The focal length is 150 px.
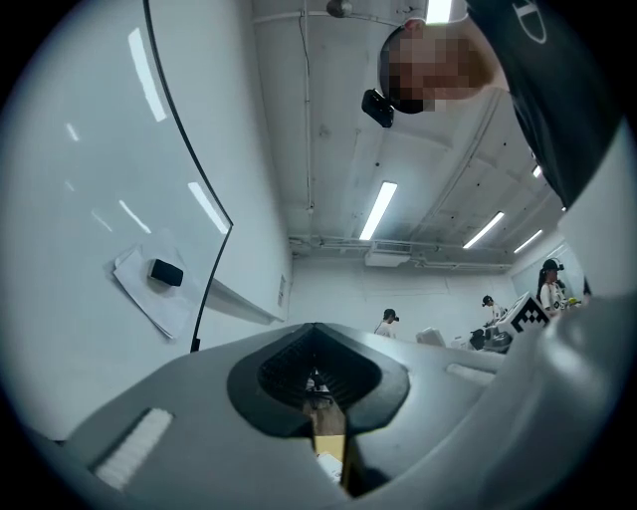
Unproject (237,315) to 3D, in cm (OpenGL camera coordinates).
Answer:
(-81.8, -62.9, -135.8)

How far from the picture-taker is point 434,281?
3537mm

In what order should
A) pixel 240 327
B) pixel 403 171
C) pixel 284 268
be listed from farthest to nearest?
1. pixel 284 268
2. pixel 403 171
3. pixel 240 327

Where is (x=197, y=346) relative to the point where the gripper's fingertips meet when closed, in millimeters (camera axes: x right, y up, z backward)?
(-488, -317, -337)

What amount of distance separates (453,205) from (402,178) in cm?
150.5

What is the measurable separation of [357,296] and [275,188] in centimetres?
280.3

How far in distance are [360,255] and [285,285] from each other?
2092mm

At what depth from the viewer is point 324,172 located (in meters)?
2.20

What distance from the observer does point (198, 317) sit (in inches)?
19.00

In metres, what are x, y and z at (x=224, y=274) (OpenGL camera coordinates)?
(-0.629, -0.142, -0.912)

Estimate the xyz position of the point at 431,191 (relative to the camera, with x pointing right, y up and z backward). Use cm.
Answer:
(213.6, 116.4, -232.0)

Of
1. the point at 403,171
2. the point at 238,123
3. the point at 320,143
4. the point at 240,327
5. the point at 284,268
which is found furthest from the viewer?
the point at 284,268

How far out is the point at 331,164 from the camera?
208.3cm

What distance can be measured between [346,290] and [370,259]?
909 millimetres

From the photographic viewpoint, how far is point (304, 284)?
11.344 feet

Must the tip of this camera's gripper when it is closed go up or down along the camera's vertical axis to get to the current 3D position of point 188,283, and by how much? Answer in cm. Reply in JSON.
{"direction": "down", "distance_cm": 5.6}

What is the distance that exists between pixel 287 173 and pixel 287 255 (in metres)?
1.62

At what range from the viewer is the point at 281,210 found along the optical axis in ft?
8.03

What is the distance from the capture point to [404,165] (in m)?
2.00

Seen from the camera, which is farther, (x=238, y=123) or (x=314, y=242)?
(x=314, y=242)

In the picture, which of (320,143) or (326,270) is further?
(326,270)

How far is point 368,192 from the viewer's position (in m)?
2.47

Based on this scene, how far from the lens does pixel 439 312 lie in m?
3.13

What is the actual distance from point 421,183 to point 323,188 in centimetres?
174.9

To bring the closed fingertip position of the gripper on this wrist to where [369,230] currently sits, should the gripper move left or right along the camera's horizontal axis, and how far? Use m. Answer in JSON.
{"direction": "right", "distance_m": 0.883}

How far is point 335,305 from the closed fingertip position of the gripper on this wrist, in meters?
3.34

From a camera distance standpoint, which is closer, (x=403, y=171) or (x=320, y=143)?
(x=320, y=143)
